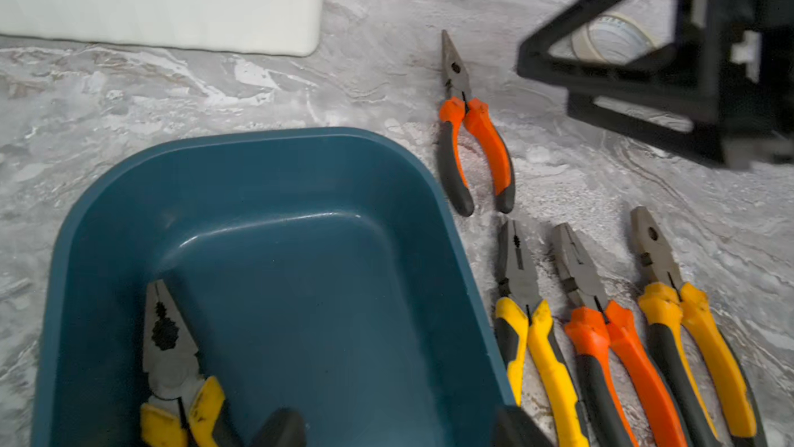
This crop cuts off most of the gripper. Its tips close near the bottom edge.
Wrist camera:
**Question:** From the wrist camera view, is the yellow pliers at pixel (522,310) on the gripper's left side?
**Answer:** no

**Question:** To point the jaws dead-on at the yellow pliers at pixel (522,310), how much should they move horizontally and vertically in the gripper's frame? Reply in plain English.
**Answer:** It's 75 millimeters to the right and 65 millimeters down in the gripper's frame.

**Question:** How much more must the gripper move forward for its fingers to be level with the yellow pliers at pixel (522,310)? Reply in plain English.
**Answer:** 121 millimeters from the fingertips.

